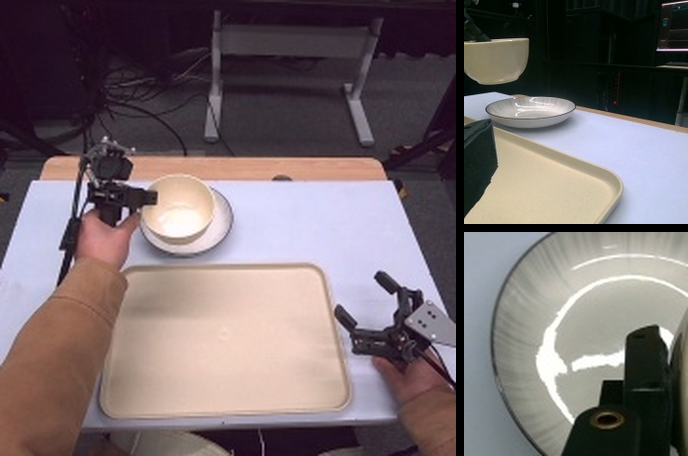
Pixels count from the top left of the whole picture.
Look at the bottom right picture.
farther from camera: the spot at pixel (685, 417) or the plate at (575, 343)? plate at (575, 343)
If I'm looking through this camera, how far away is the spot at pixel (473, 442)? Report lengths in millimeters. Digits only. 219
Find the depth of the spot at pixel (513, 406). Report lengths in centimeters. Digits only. 19.9
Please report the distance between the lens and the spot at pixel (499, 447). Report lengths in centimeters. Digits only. 21.8
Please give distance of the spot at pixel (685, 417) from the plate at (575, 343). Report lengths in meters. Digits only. 0.164
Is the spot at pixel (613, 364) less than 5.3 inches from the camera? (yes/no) no
